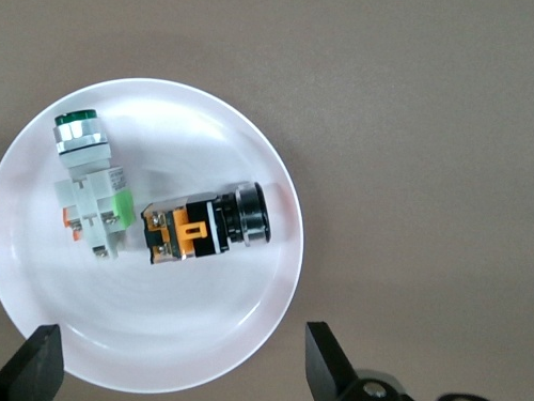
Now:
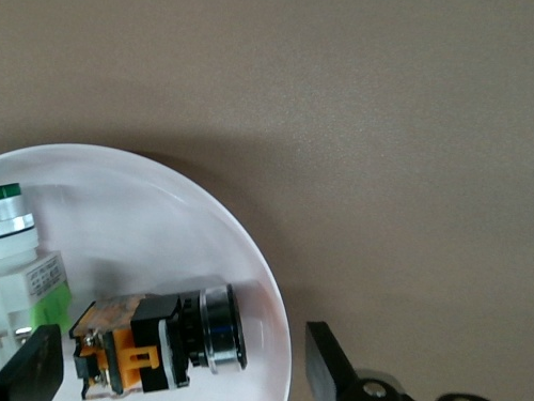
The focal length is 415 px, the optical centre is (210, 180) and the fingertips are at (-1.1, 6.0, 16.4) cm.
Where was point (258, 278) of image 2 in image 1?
[278, 181]
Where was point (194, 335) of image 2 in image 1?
[233, 215]
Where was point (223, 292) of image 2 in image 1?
[252, 187]
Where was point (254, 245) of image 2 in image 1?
[275, 153]
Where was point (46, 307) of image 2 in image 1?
[120, 202]
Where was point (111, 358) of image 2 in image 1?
[172, 232]
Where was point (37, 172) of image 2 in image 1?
[108, 104]
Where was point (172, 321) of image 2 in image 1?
[217, 203]
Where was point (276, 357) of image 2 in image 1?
[291, 239]
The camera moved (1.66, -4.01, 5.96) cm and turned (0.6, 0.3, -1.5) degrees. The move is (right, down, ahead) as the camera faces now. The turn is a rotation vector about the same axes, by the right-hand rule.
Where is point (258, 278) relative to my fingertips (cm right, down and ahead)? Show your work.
Same point in image 1: (278, 181)
Lens distortion: small
Corrected for the turn = (278, 181) rotated by (-0.6, -0.3, 1.5) degrees = (276, 187)
Disparity in y = 187 - 278 = -91 px
Pixels from centre = 187 - 180 = 7 px
Depth = (focal length * move down - pixels from centre * move ahead) / disparity = (415 * (-4.01) - 7 * 5.96) / (-91) = (-1664.15 - 41.72) / (-91) = -1705.87 / (-91) = 18.7 cm
Right of the camera = (x - centre x) * depth / focal length = (258 - 210) * 18.7 / 415 = 2.2 cm
Down from the camera = (y - centre y) * depth / focal length = (278 - 180) * 18.7 / 415 = 4.4 cm
Offset = (right, down, depth) - fingertips = (2.2, 4.4, 18.7) - (-1.1, 6.0, 16.4) = (3.3, -1.6, 2.3) cm
Between the fingers? no
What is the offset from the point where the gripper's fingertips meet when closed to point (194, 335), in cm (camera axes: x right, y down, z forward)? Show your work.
Same point in image 1: (233, 215)
Lens distortion: small
Corrected for the turn = (233, 215) rotated by (-0.6, -0.3, 1.5) degrees = (230, 220)
Disparity in y = 220 - 335 = -115 px
Pixels from centre = 220 - 180 = 40 px
Depth = (focal length * move down - pixels from centre * move ahead) / disparity = (415 * (-4.01) - 40 * 5.96) / (-115) = (-1664.15 - 238.4) / (-115) = -1902.55 / (-115) = 16.5 cm
Right of the camera = (x - centre x) * depth / focal length = (194 - 210) * 16.5 / 415 = -0.6 cm
Down from the camera = (y - centre y) * depth / focal length = (335 - 180) * 16.5 / 415 = 6.2 cm
Offset = (right, down, depth) - fingertips = (-0.6, 6.2, 16.5) - (-1.1, 6.0, 16.4) = (0.5, 0.2, 0.1) cm
Between the fingers? yes
